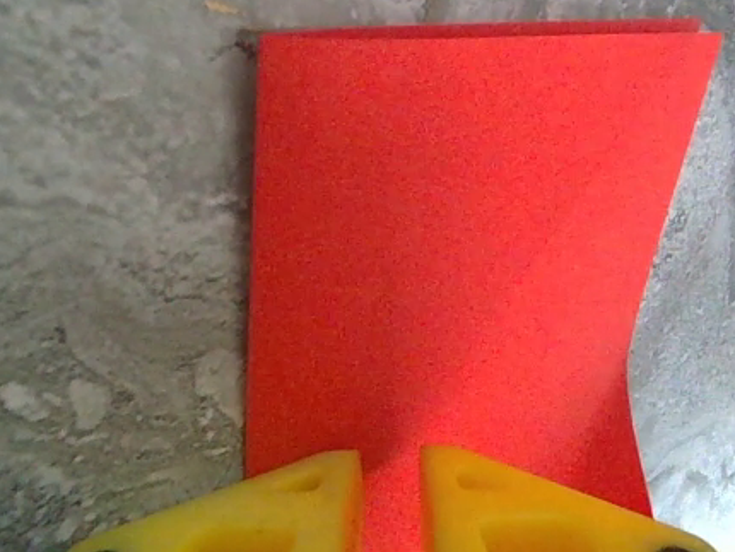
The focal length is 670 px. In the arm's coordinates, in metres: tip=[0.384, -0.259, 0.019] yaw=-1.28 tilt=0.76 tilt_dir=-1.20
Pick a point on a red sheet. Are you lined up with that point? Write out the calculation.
Red sheet: pixel (465, 180)
Going straight down, the gripper lands at: (370, 473)
Offset right in the image ≈ 0.016 m
Offset up in the image ≈ 0.041 m
Image right, in the arm's axes = (cos(yaw), sin(yaw)) = (cos(-1.28), sin(-1.28)) = (0.287, -0.958)
Image up, in the arm's axes = (-sin(yaw), cos(yaw)) = (0.958, 0.287)
Move = offset right × image right + offset up × image up = 0.016 × (0.287, -0.958) + 0.041 × (0.958, 0.287) = (0.044, -0.004) m
Goal = tip + move = (0.384, -0.259) + (0.044, -0.004) = (0.428, -0.263) m
Length of the move = √(0.044² + (-0.004)²) = 0.044 m
Lined up (within 0.02 m)? 0.044 ≥ 0.02, so no
